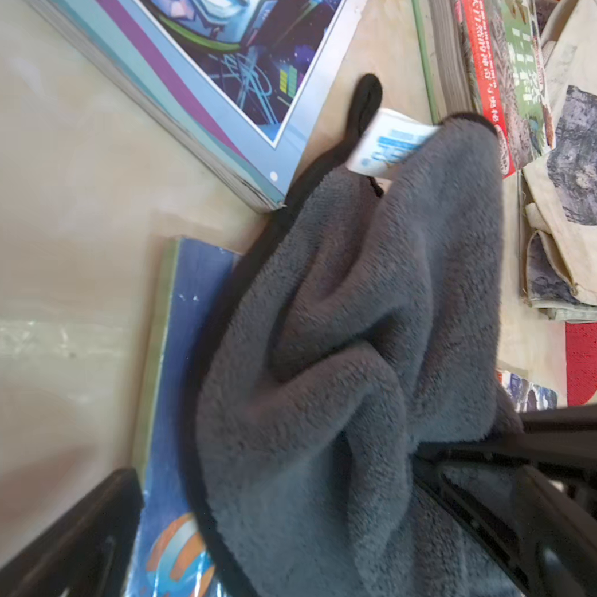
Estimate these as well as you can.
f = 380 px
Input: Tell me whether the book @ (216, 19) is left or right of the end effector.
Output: left
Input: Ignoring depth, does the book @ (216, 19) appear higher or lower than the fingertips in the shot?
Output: higher
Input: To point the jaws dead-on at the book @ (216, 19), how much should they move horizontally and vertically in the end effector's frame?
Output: left: 4 cm; up: 10 cm
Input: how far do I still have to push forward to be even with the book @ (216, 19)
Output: 10 cm
